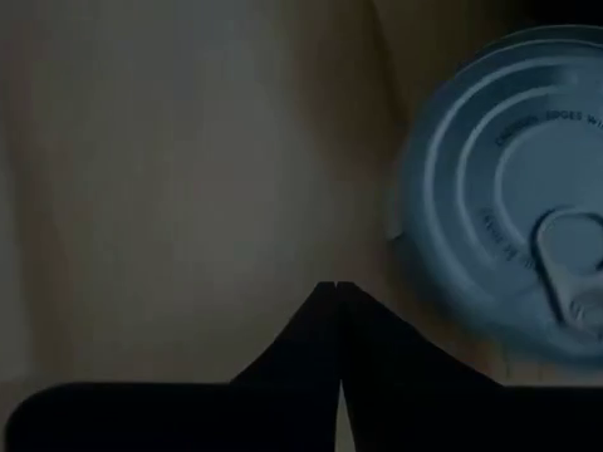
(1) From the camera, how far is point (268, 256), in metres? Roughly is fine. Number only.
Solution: 0.13
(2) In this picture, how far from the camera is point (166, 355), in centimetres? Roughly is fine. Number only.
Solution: 13
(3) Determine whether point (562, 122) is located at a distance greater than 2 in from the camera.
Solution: Yes
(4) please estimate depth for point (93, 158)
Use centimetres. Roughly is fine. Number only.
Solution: 14
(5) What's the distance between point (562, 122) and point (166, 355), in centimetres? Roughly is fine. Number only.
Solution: 13
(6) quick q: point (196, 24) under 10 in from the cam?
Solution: Yes
